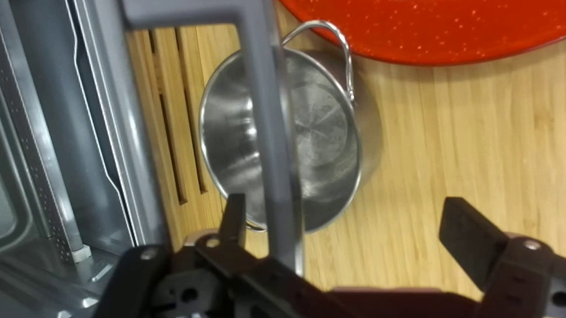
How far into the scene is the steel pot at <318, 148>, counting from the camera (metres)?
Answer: 0.248 metres
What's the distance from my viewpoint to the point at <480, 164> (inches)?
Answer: 7.7 inches
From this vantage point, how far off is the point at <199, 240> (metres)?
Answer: 0.117 metres
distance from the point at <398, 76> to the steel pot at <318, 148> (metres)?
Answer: 0.071 metres
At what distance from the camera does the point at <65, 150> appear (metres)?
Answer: 0.324 metres
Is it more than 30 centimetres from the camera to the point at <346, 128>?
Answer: no
